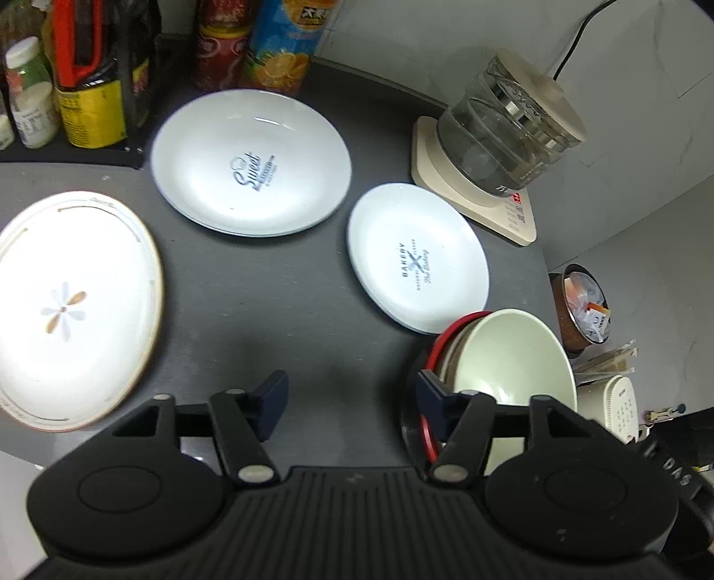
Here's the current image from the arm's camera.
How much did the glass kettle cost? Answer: The photo shows the kettle but gives no way to tell what it cost.
Guess how far the large white plate seen at x=249, y=161 is from the lens. (Unit: millimetres) Answer: 313
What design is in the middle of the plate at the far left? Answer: A simple flower with petals
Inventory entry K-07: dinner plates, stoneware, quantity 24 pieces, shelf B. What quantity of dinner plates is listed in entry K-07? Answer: 24 pieces
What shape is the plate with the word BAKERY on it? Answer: Oval
How far is the smaller white plate seen at x=417, y=259 from me, looking through this camera? (Unit: millimetres) Answer: 352
